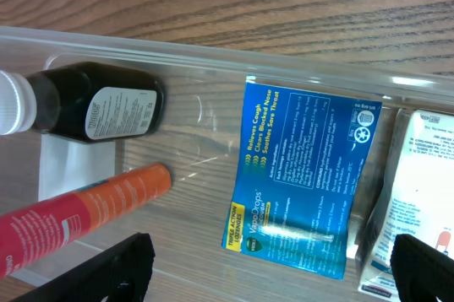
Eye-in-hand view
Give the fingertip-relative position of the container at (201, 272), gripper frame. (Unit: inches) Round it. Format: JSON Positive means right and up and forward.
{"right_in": -2, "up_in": -5, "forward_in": 4}

